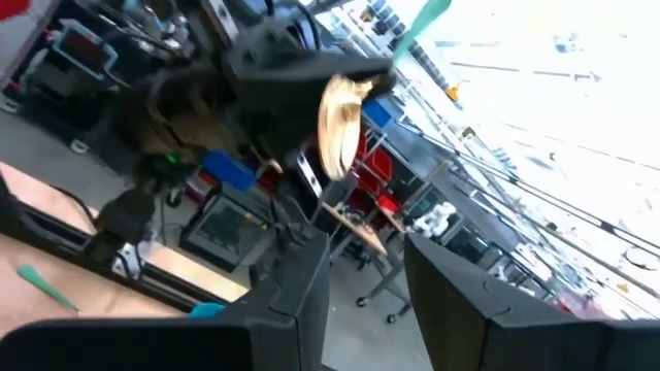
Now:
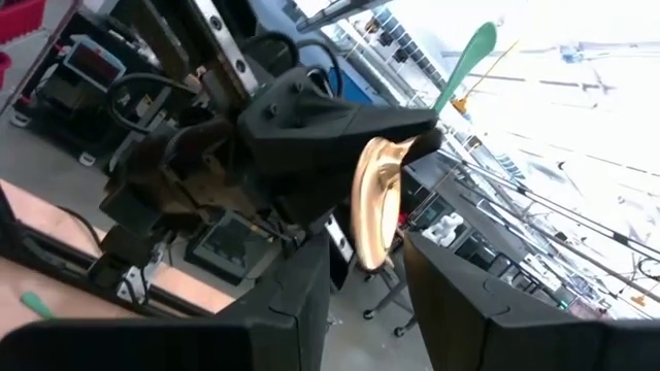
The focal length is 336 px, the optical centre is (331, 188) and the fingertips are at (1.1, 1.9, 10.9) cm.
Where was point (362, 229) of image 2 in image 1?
[328, 151]
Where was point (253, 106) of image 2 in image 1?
[235, 51]
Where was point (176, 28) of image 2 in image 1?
out of view
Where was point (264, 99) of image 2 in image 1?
[245, 45]
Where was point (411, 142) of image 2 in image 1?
[371, 84]
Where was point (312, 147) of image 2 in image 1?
[288, 88]
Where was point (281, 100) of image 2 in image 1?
[260, 47]
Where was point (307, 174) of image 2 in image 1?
[283, 112]
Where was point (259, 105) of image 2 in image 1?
[240, 50]
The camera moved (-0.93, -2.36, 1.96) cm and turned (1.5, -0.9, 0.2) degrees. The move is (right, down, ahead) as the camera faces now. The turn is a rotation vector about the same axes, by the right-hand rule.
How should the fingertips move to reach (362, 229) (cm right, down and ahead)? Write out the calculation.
Match in image 1: (328, 151)
Lens distortion: small
Corrected for the turn = (328, 151) rotated by (-1.5, 0.9, -0.2) degrees = (333, 160)
Disparity in y = 160 - 229 = -69 px
Pixels from centre = 160 - 188 = -28 px
Depth = (focal length * move down - pixels from centre * move ahead) / disparity = (336 * (-2.36) - (-28) * 1.96) / (-69) = (-792.96 - (-54.88)) / (-69) = -738.08 / (-69) = 10.7 cm
Right of the camera = (x - centre x) * depth / focal length = (362 - 331) * 10.7 / 336 = 1.0 cm
Down from the camera = (y - centre y) * depth / focal length = (229 - 188) * 10.7 / 336 = 1.3 cm
From the fingertips = (right, down, depth) - fingertips = (1.0, 1.3, 10.7) - (1.1, 1.9, 10.9) = (-0.1, -0.6, -0.2) cm
Between the fingers? yes
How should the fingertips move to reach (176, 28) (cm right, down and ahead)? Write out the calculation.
Match in image 1: out of view, so can't triangulate
Estimated depth ≈ 15.4 cm
Right of the camera = (x - centre x) * depth / focal length = (176 - 331) * 15.4 / 336 = -7.1 cm
Down from the camera = (y - centre y) * depth / focal length = (28 - 188) * 15.4 / 336 = -7.3 cm
From the fingertips = (right, down, depth) - fingertips = (-7.1, -7.3, 15.4) - (1.1, 1.9, 10.9) = (-8.2, -9.2, 4.5) cm
Between the fingers? no
